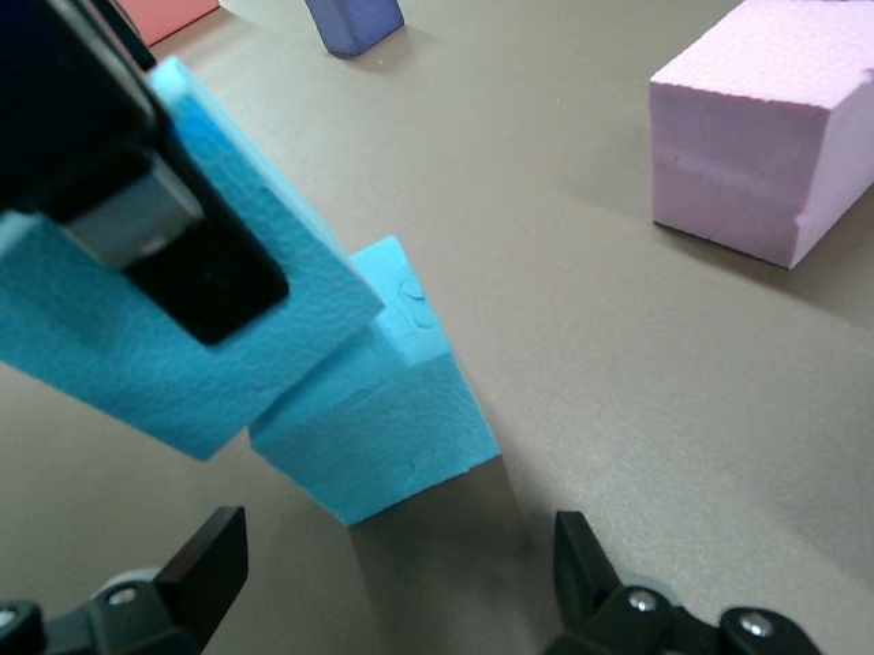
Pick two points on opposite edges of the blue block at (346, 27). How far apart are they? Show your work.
Physical size ≈ 7.5 cm
Endpoints: (317, 27), (398, 27)
Size in the image = 398 - 317 = 81 px
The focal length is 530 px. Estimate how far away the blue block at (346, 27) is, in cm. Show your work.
Depth = focal length · physical size / size in the image = 530 · 7.5 / 81 = 49.1 cm
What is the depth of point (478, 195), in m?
0.284
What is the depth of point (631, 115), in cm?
28.6
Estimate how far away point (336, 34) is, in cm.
48.1
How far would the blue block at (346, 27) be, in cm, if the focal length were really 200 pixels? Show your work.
Depth = focal length · physical size / size in the image = 200 · 7.5 / 81 = 18.5 cm
